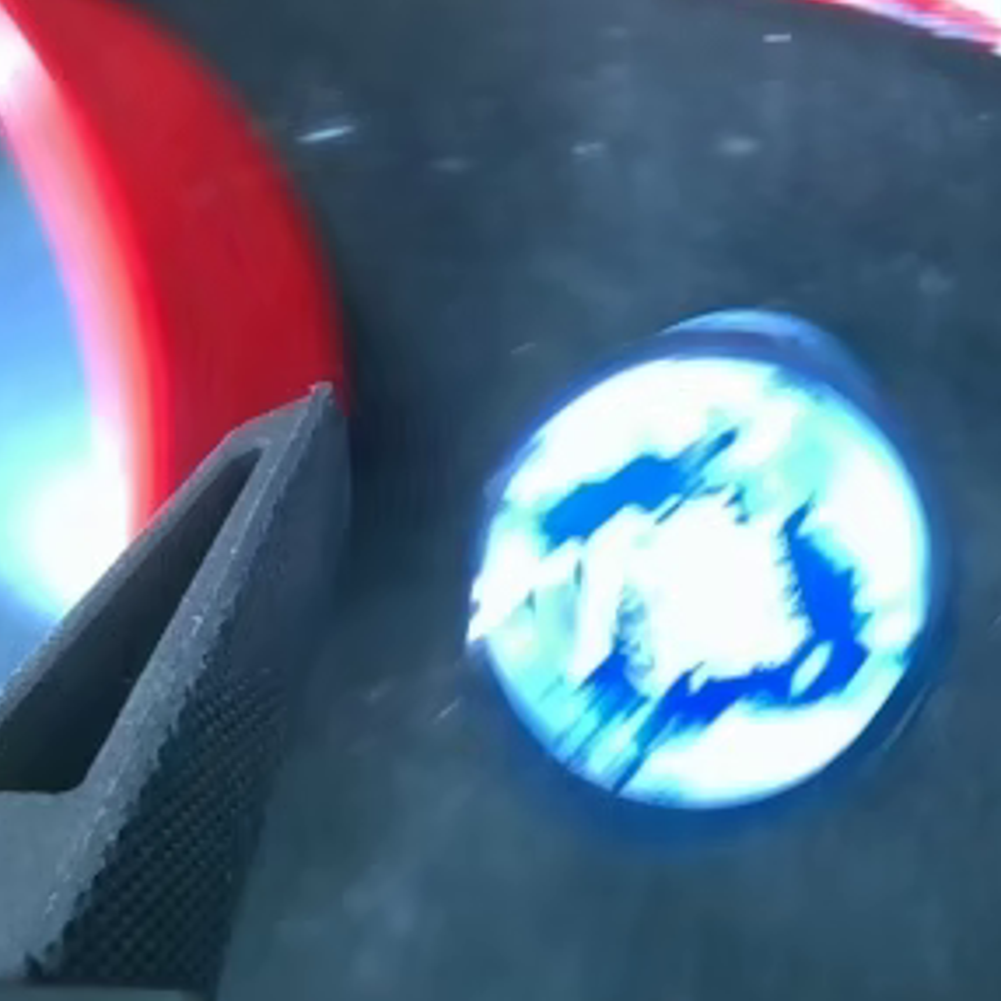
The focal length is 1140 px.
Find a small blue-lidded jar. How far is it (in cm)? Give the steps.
Position in the image: (698, 600)
Endpoints: (511, 710), (893, 450)
Size in pixels = √((893 - 511)² + (710 - 450)²) = 462 px
Physical size ≈ 4.2 cm
Depth = focal length × physical size / size in pixels = 1140 × 4.2 / 462 = 10.4 cm
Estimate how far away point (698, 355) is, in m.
0.10
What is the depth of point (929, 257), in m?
0.17
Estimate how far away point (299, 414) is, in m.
0.11
